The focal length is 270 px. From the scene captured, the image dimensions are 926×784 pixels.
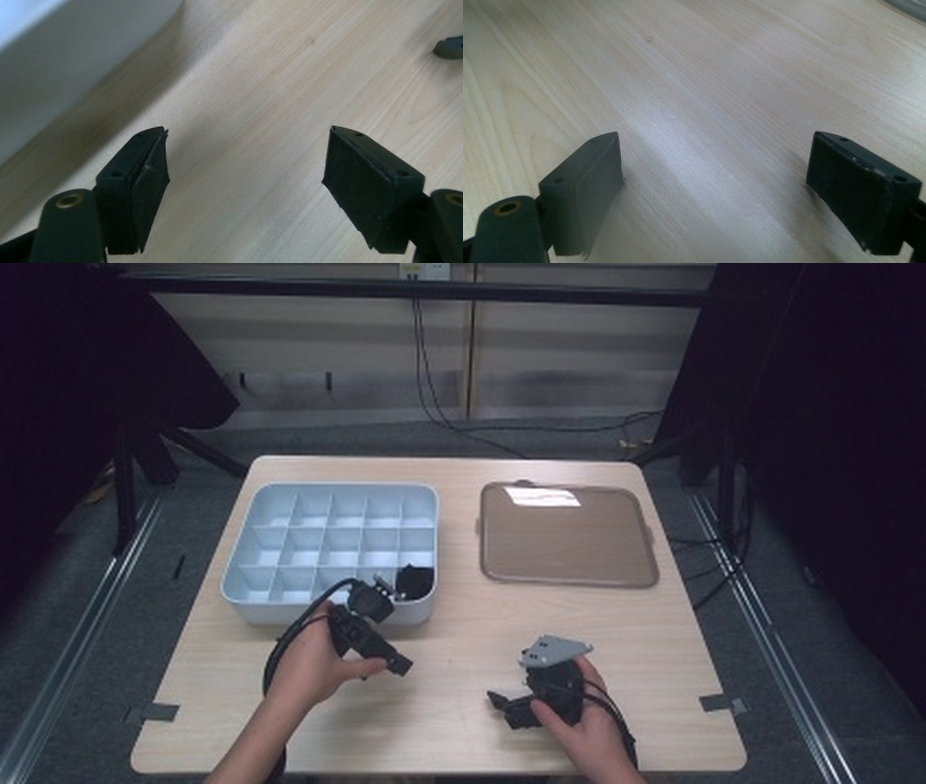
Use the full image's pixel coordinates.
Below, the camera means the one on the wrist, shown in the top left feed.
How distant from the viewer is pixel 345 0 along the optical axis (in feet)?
0.54

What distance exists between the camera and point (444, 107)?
0.18 metres

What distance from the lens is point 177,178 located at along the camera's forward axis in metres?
0.14

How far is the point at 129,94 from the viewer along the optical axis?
0.13 m

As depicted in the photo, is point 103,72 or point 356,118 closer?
point 103,72

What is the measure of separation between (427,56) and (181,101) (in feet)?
0.54

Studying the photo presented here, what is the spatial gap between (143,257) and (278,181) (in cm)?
8.0

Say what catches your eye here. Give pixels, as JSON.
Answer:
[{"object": "tray wall", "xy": [35, 54]}]

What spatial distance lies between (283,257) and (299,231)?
0.64 inches

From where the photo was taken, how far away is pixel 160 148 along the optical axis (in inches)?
3.56

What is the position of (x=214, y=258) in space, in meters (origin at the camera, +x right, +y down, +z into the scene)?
(-0.009, 0.067, 0.140)

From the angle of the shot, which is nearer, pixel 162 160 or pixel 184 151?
pixel 162 160

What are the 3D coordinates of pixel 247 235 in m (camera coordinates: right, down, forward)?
(0.008, 0.056, 0.144)

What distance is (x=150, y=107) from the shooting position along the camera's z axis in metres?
0.13

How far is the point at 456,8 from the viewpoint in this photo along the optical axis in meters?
0.18

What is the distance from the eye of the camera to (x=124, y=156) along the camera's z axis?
0.250 ft

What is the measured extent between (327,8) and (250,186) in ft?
0.38

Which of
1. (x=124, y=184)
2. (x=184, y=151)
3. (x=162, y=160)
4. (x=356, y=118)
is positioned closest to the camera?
(x=124, y=184)
